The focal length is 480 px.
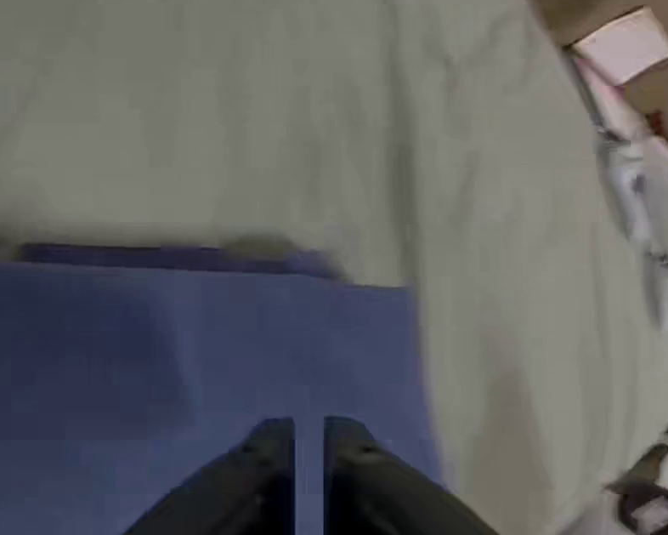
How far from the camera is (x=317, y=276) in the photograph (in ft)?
0.808

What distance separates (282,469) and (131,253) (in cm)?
13.4

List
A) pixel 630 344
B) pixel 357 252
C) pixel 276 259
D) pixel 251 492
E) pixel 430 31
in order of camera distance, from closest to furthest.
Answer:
1. pixel 251 492
2. pixel 276 259
3. pixel 357 252
4. pixel 430 31
5. pixel 630 344

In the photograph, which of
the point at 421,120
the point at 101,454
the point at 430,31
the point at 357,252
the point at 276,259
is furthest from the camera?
the point at 430,31

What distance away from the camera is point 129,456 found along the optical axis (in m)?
0.156

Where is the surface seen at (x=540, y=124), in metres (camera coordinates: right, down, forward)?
(0.234, -0.157, 0.498)

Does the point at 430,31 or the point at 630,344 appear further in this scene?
the point at 630,344

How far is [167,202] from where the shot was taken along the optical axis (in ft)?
0.677

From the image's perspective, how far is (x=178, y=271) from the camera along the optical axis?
18.5cm

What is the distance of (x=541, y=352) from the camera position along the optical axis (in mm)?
364

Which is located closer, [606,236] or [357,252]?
[357,252]

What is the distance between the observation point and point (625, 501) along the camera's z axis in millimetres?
245

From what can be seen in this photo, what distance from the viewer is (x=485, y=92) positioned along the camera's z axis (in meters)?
0.432

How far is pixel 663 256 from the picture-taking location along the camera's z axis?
637 mm

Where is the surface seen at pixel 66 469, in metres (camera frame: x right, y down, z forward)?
(-0.090, 0.071, 0.141)

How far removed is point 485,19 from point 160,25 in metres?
0.422

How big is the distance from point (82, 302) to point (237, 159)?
0.111 metres

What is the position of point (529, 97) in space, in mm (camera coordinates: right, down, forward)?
(228, -192, 507)

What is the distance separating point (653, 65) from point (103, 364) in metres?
0.944

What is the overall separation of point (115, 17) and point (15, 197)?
114mm

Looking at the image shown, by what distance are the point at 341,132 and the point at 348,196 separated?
0.142 ft

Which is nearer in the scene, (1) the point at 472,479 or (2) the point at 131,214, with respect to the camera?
(2) the point at 131,214

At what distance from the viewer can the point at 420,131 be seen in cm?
34.0
